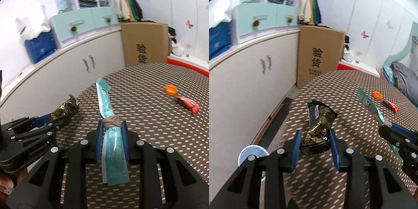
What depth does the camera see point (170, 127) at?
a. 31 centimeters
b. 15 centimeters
b
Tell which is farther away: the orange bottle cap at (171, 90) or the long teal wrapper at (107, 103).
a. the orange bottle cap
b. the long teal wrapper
a
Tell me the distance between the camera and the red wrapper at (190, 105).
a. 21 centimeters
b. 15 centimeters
b
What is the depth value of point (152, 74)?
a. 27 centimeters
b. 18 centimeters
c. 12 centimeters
a
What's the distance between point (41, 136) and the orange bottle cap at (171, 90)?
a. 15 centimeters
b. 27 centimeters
b
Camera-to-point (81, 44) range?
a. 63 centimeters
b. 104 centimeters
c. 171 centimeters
a
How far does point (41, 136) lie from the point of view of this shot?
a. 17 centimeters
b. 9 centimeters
b
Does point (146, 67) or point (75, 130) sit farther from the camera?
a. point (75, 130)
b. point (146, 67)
b
